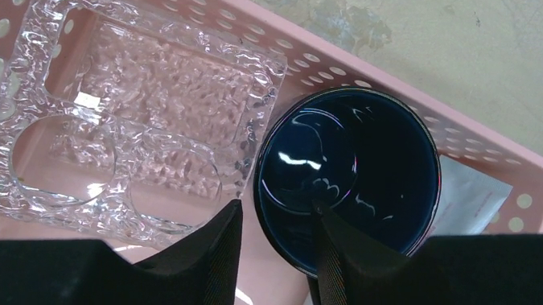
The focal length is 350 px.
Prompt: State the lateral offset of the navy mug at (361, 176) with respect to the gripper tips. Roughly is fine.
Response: 5 centimeters right

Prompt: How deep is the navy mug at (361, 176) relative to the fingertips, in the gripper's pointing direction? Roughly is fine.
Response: 5 centimeters

